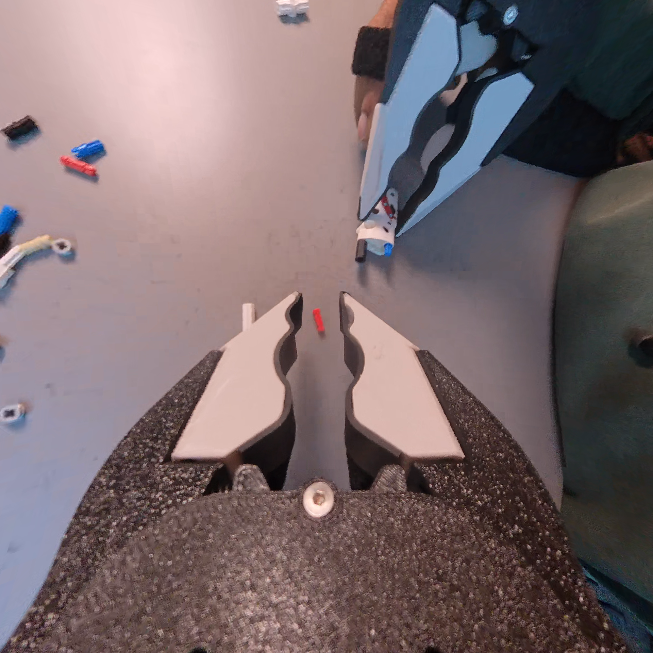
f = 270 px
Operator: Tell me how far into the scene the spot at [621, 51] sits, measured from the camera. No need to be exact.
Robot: Roughly 22 cm from the viewpoint.
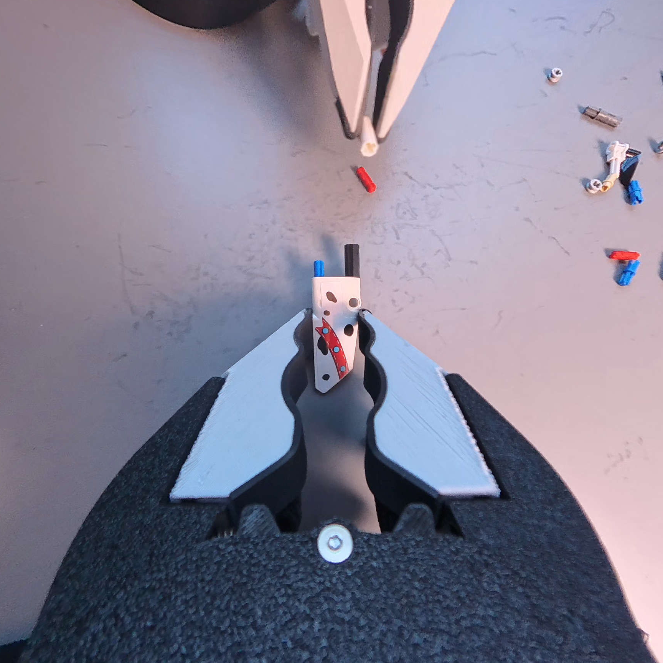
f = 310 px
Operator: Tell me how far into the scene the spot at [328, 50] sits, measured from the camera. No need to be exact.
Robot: Roughly 12 cm from the viewpoint.
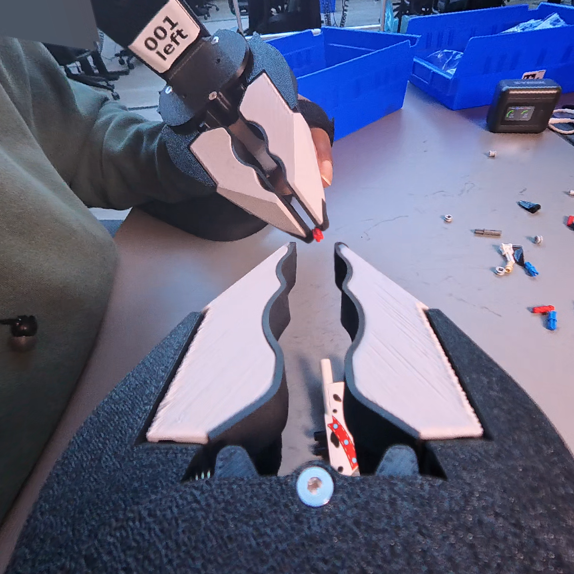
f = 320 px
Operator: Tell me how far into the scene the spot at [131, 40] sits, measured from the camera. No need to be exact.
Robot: Roughly 19 cm from the viewpoint.
